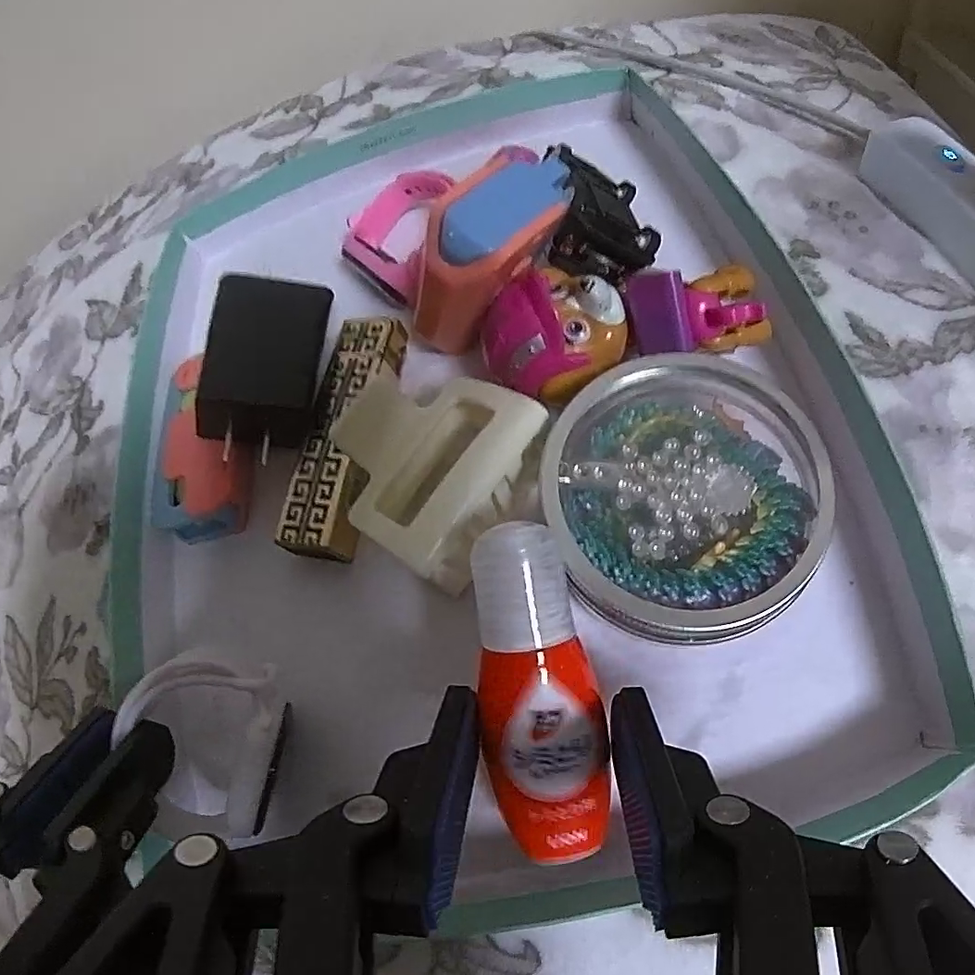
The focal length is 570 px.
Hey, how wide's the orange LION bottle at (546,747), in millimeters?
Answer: 24 mm
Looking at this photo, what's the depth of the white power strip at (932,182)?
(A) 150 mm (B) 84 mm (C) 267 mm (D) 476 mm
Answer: A
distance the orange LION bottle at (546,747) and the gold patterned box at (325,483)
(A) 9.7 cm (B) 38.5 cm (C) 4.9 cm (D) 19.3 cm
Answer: A
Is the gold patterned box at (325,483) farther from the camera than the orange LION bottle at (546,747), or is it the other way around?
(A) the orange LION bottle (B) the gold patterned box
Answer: B
